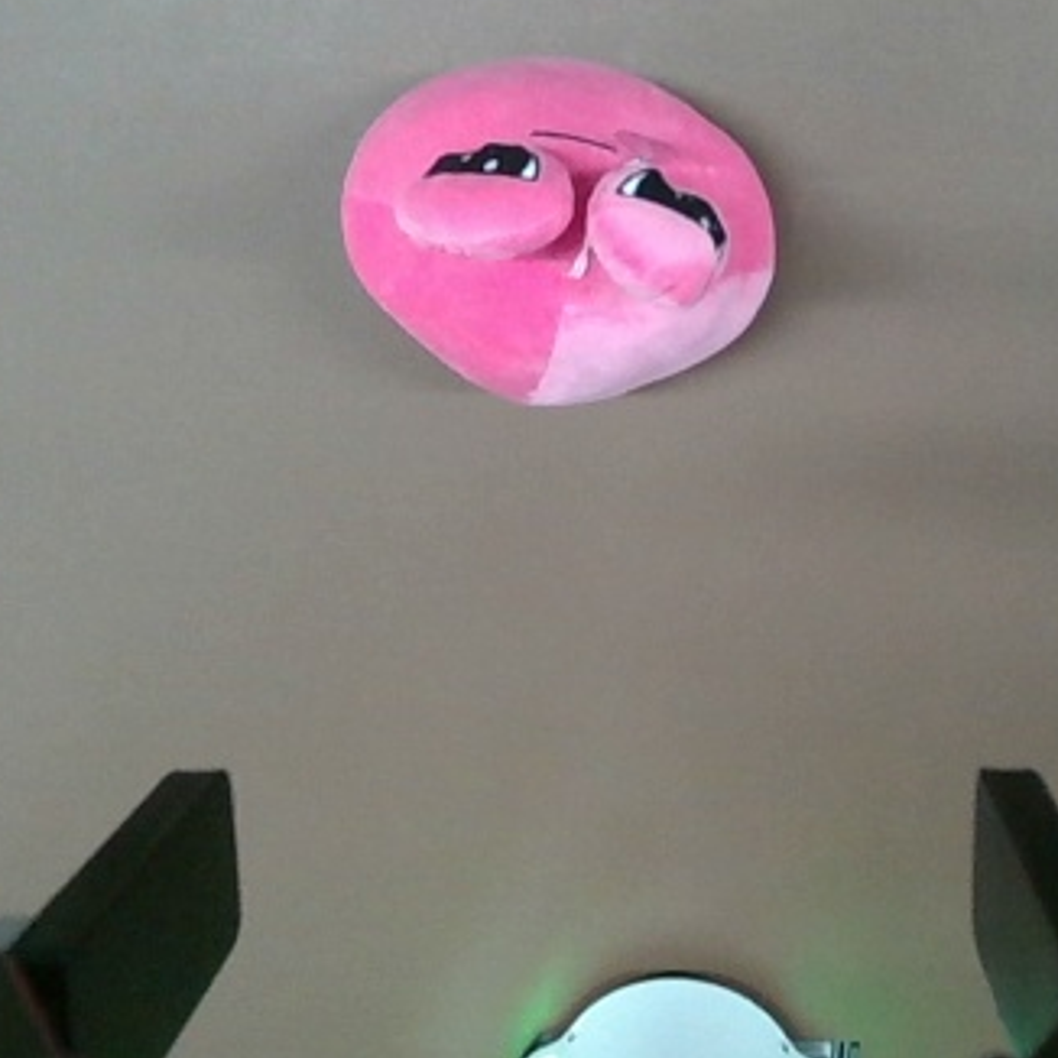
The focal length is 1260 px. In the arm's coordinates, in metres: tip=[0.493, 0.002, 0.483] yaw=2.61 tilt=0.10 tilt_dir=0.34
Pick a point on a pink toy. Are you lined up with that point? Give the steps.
Pink toy: at (566, 228)
Where the gripper would land: (727, 346)
Error right in the picture ≈ -0.050 m
Error up in the picture ≈ 0.068 m
Picture right, in the arm's axes = (cos(yaw), sin(yaw)) = (cos(2.61), sin(2.61)) = (-0.862, 0.507)
Picture up, in the arm's axes = (-sin(yaw), cos(yaw)) = (-0.507, -0.862)
Move = error right × picture right + error up × picture up = -0.050 × (-0.862, 0.507) + 0.068 × (-0.507, -0.862) = (0.009, -0.084) m
New position = tip + move = (0.493, 0.002) + (0.009, -0.084) = (0.502, -0.082) m
Length of the move = √(0.009² + (-0.084)²) = 0.084 m
Lined up (within 0.02 m)? 0.084 ≥ 0.02, so no
